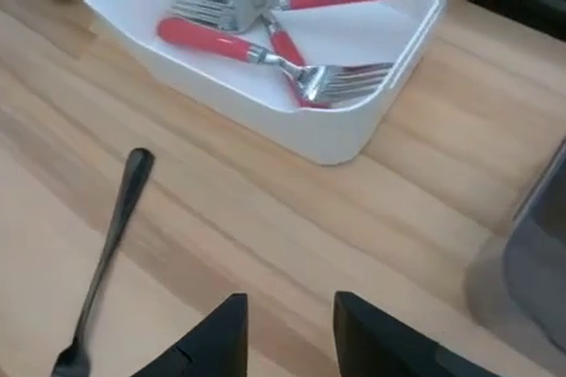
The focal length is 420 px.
**Question:** For a robot that picked up the white bin at pixel 343,130, which way would it carry it to reach the dark fork at pixel 104,264, left or right in the frame?
**Answer:** left

**Question:** Image question: is the dark fork at pixel 104,264 up or down from the white bin at pixel 343,130?
**Answer:** down

**Question:** Will the fingertips go beyond the white bin at pixel 343,130 if the gripper is pushed forward 300 mm? Reply YES or NO.
**Answer:** YES

